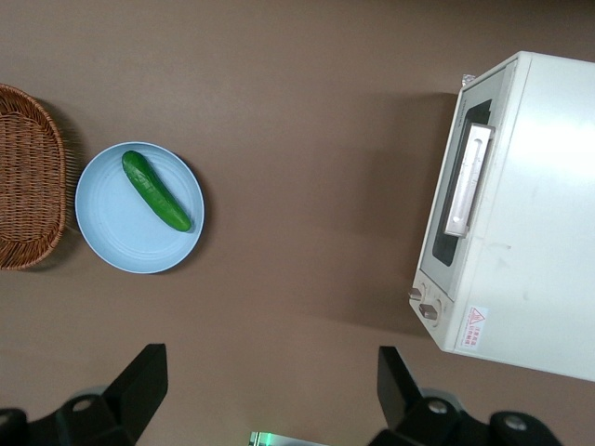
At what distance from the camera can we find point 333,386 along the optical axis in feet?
2.200

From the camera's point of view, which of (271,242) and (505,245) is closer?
(505,245)

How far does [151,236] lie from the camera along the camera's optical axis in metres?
0.638

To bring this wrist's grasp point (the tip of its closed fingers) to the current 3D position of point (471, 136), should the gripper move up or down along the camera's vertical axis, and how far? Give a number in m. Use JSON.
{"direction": "up", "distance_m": 0.155}

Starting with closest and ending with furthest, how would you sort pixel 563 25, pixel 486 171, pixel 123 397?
pixel 123 397 < pixel 486 171 < pixel 563 25

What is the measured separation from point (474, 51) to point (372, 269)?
0.400m

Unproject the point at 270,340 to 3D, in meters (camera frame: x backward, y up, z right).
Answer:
(-0.663, -0.217, -0.059)

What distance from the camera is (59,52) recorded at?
60.5cm

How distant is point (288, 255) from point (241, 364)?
0.758 ft

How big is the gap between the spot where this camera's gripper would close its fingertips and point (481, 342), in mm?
367

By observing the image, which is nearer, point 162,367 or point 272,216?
point 162,367

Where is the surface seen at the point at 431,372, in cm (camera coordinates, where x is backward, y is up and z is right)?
(-65.8, -27.5, 24.0)

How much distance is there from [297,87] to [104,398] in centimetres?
57.0

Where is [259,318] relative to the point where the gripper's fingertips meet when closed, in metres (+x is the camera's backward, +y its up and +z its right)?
(-0.503, -0.121, -0.067)

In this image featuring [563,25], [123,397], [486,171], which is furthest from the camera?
[563,25]

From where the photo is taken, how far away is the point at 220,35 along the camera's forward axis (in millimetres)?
592

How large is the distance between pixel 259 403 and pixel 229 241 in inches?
12.61

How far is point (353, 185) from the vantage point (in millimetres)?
617

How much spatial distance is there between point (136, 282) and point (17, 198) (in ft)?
0.848

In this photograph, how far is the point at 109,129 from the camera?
620mm

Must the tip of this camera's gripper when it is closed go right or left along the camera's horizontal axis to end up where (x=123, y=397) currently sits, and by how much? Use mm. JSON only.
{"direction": "left", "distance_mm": 43}

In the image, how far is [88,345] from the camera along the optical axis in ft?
2.232

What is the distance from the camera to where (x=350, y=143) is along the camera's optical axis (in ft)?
1.994

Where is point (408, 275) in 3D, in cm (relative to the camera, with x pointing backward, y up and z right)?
(-63.6, -9.2, 19.0)

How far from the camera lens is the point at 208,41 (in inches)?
23.37

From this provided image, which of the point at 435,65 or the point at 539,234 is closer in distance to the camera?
the point at 539,234

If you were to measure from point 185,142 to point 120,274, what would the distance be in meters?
0.273
